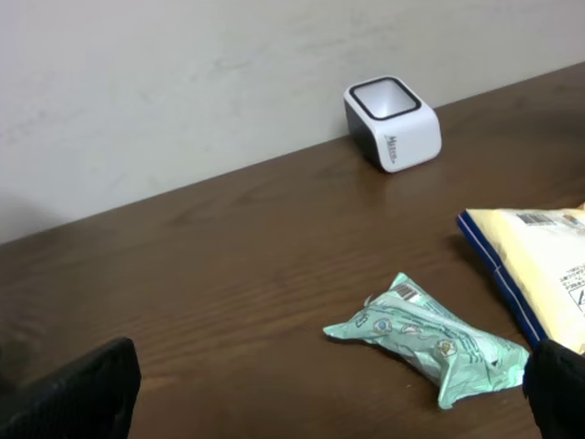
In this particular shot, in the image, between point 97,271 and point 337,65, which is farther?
point 337,65

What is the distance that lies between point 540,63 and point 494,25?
0.12 meters

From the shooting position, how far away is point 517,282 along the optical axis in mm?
276

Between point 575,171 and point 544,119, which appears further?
point 544,119

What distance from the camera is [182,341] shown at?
0.34 m

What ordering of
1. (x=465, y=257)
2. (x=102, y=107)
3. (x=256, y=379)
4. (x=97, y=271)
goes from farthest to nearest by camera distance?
(x=102, y=107)
(x=97, y=271)
(x=465, y=257)
(x=256, y=379)

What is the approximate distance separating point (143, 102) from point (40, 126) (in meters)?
0.12

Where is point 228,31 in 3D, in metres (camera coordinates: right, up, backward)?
(-0.079, 0.236, -0.519)

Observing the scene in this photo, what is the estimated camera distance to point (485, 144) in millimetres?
504

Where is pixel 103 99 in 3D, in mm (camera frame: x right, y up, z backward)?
(-231, 147, -519)

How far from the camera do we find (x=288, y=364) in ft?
0.97

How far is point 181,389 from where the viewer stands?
0.30 meters

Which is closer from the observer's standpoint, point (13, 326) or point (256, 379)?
point (256, 379)

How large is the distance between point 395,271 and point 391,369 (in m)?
0.10

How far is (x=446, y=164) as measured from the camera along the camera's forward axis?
0.48m

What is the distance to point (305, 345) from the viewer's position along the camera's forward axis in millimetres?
306

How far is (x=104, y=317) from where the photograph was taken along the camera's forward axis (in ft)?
1.26

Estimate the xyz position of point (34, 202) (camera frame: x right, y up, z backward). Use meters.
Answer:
(-0.332, 0.022, -0.553)

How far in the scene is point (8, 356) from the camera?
0.37 m

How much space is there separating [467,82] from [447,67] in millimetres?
49

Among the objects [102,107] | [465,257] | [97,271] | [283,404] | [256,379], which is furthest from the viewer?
[102,107]

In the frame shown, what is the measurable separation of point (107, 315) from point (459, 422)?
31.1 cm

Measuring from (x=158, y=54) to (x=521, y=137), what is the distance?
0.47m
